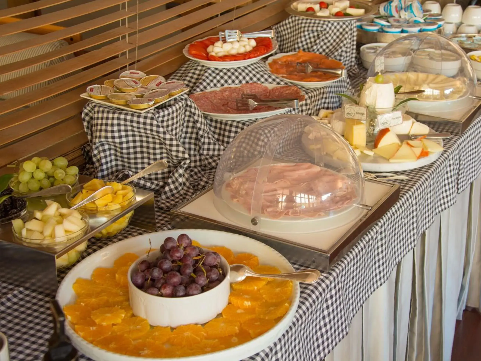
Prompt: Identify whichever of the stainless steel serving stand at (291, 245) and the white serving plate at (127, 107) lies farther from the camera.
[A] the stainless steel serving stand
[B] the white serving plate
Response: B

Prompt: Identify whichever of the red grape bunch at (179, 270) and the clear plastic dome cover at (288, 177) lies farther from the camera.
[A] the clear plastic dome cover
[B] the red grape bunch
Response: A

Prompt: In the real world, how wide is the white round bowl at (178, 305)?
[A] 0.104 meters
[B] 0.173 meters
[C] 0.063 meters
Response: B

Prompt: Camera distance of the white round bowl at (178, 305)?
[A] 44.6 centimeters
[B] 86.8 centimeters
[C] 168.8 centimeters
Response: C

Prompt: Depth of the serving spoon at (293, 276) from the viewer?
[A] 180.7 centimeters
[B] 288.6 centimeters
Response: A

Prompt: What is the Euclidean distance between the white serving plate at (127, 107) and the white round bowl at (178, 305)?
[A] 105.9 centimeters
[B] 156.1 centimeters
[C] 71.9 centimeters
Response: C

